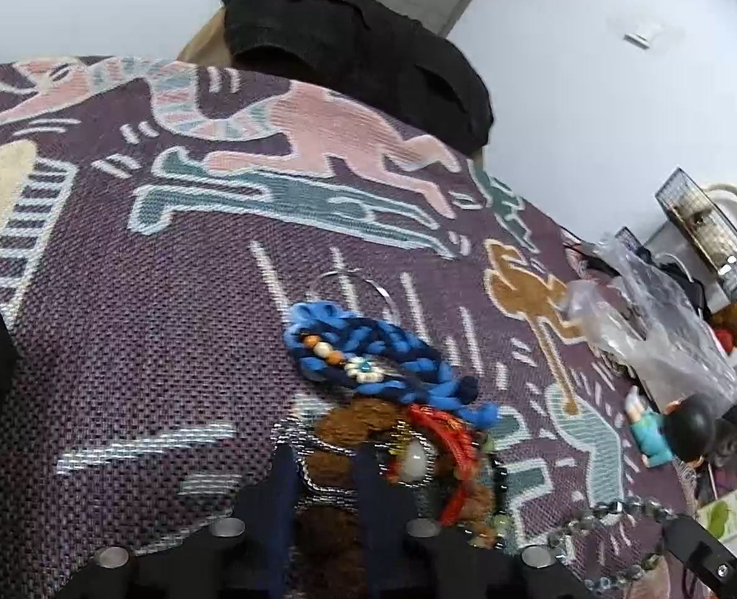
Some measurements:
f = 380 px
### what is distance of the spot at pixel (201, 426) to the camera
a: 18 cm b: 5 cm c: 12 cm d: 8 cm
c

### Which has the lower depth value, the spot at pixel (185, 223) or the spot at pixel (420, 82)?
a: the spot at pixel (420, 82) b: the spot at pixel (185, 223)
b

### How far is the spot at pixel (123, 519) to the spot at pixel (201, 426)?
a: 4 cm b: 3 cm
a

